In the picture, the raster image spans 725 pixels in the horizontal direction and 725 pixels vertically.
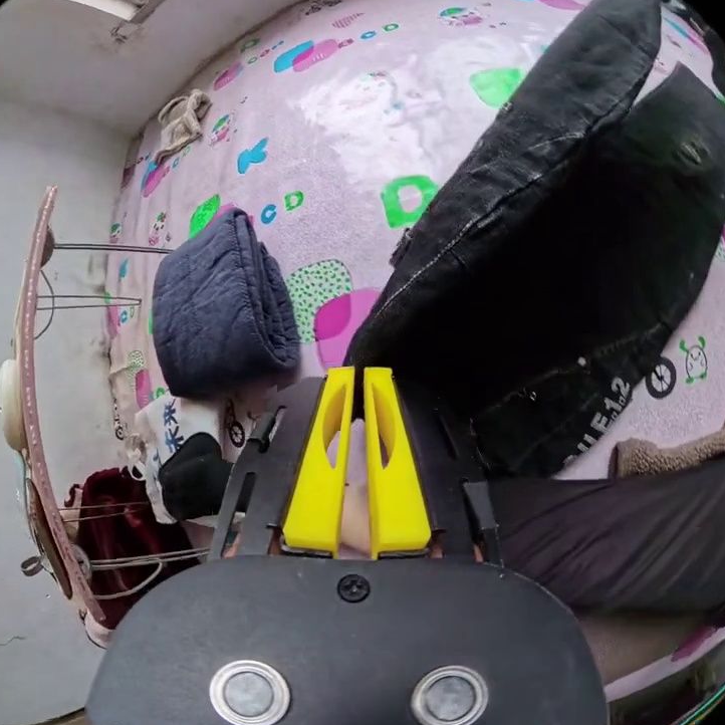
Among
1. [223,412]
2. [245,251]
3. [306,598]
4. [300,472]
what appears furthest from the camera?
[223,412]

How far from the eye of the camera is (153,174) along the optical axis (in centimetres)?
62.4

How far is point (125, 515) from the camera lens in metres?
0.472

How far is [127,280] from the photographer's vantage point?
66.4 centimetres

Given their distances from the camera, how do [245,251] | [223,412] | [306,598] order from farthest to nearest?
[223,412] → [245,251] → [306,598]

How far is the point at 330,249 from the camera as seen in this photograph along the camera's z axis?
36.5 cm

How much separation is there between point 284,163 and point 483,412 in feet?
1.574

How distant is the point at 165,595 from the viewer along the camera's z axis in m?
0.037

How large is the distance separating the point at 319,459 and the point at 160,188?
92.7cm

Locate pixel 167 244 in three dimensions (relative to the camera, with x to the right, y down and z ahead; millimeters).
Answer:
(-466, -290, 551)

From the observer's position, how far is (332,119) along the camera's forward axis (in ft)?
1.197

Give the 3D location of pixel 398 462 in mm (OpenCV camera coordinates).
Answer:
(11, 29, 80)

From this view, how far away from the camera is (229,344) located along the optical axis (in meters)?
0.313

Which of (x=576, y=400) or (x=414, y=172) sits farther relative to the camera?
(x=414, y=172)

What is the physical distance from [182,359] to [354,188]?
33.7 centimetres

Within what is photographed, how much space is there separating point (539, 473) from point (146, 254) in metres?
0.967

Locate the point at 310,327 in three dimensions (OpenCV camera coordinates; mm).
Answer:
(-70, -47, 376)

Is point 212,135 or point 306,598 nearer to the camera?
point 306,598

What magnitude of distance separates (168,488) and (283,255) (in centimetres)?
39.9

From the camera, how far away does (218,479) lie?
0.329 meters

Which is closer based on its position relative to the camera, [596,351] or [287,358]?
[596,351]

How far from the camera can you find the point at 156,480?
0.447 meters

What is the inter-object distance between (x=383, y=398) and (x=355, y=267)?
28.1cm
